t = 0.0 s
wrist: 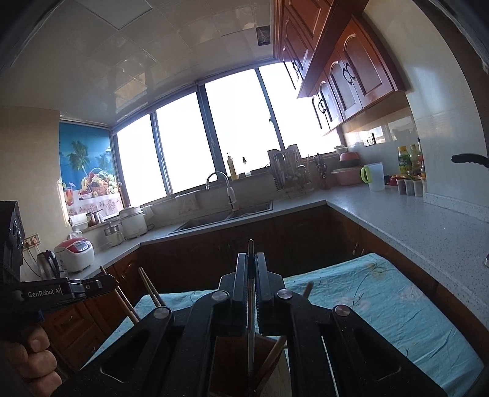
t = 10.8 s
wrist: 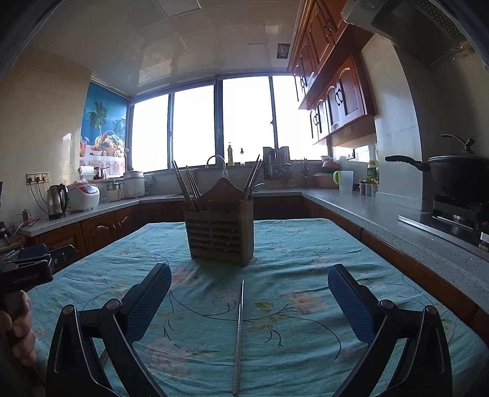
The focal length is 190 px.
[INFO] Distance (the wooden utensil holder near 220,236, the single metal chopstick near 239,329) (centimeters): 22
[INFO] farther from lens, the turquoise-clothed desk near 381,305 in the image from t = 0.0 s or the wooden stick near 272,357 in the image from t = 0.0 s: turquoise-clothed desk
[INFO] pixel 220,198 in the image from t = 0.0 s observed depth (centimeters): 172
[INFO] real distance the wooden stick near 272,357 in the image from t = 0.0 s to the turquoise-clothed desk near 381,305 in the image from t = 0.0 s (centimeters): 29
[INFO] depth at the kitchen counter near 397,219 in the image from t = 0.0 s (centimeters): 49
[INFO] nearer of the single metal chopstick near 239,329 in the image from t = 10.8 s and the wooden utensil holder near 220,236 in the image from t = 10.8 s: single metal chopstick
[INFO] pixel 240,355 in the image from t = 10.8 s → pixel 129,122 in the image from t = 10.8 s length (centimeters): 289
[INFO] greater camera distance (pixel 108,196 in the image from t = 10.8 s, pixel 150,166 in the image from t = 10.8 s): pixel 150,166 in the image from t = 10.8 s
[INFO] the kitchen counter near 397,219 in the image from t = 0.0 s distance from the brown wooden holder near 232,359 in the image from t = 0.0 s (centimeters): 63
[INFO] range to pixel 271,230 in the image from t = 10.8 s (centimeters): 63
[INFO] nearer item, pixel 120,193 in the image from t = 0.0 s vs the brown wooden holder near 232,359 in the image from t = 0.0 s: brown wooden holder near 232,359 in the image from t = 0.0 s
